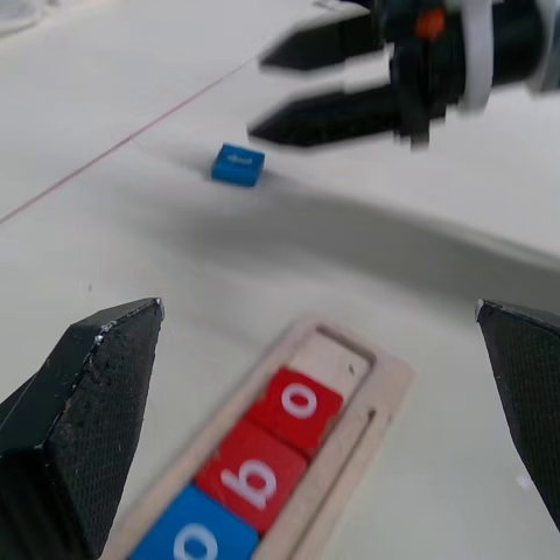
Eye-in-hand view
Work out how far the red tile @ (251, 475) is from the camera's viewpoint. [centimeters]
~16.6 cm

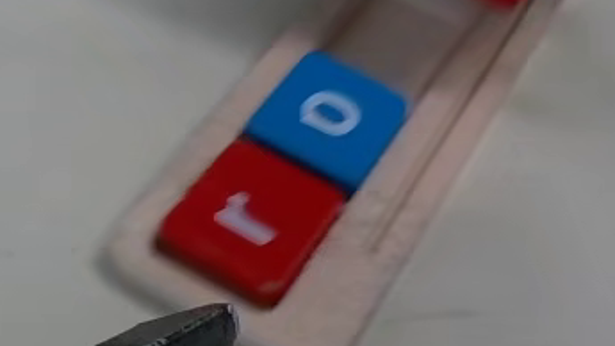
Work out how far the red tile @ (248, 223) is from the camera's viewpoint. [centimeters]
~15.7 cm

